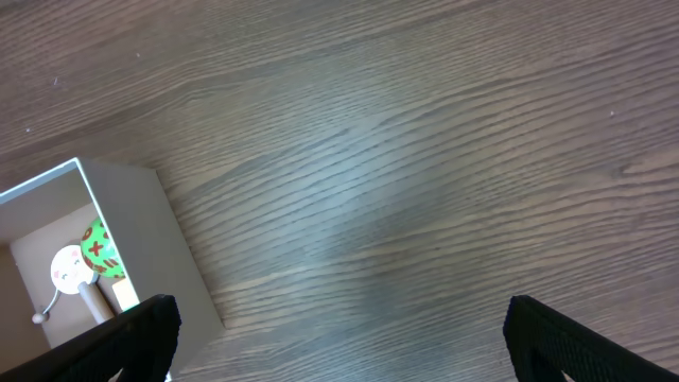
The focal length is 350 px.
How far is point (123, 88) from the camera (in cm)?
37.4
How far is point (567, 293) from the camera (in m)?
0.33
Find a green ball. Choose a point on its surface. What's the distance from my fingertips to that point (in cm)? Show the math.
Where the fingertips would meet: pixel (335, 316), depth ≈ 9.5 cm
Green ball: pixel (102, 259), depth ≈ 29.9 cm
Ahead = object depth - fingertip depth = 29.9 - 9.5 = 20.4 cm
Right of the fingertips ≈ -20.5 cm
Down from the fingertips ≈ 2.6 cm
Straight-line distance = √(ahead² + right² + down²) = √(20.4² + (-20.5)² + 2.6²) = 29.0 cm
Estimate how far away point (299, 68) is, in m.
0.36
